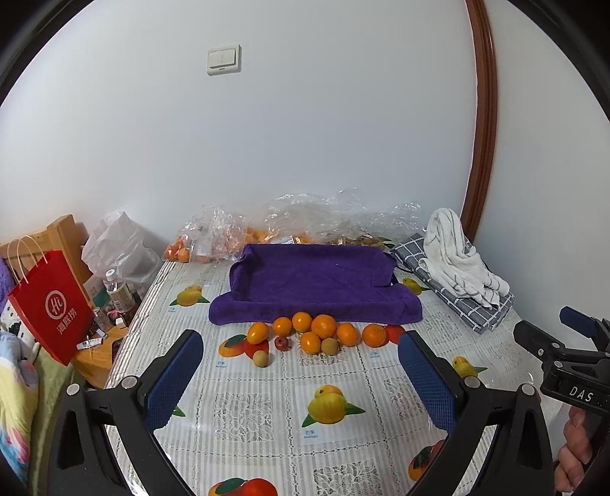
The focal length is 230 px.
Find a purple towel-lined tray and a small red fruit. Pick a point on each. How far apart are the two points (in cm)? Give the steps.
Purple towel-lined tray: at (317, 283), depth ≈ 49.8 cm
Small red fruit: at (282, 343), depth ≈ 34.8 cm
Difference in the image plane ≈ 10.3 cm
Depth difference = 49.8 - 34.8 = 15.0 cm
Total distance = √(difference in the image plane² + depth difference²) = √(10.3² + 15.0²) = 18.2 cm
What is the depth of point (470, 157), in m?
0.574
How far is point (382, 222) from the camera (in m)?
0.559
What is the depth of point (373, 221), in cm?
56.0
